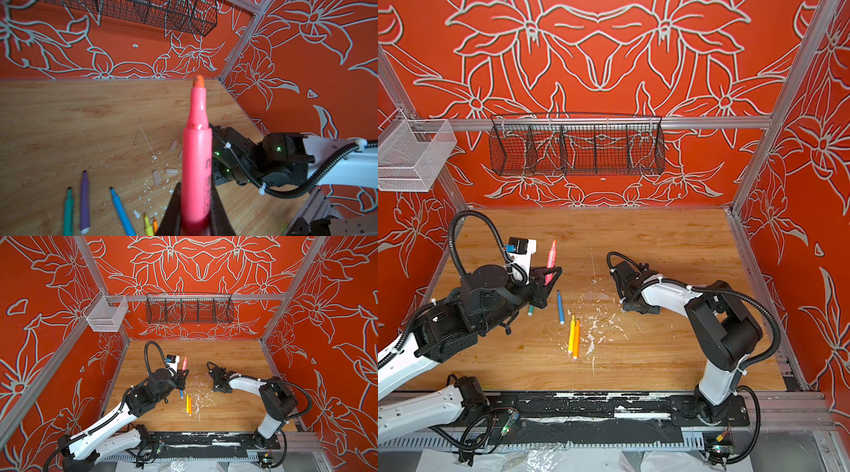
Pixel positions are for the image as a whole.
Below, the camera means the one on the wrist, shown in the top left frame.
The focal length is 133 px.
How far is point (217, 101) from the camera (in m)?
0.729
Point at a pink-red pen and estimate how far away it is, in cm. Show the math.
Position in the image: (197, 155)
Edges: (182, 155), (211, 156)
Apparent size = √((211 - 182)² + (156 - 155)²) = 29 px
True size ≈ 1.5 cm
Distance = focal length × true size / apparent size = 133 × 1.5 / 29 = 6.9 cm
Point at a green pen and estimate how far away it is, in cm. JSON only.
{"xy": [68, 210], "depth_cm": 27.7}
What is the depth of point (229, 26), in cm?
68.3
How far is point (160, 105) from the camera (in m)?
0.569
